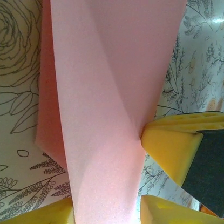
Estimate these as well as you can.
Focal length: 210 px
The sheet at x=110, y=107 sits 2.0in from the gripper's fingertips.
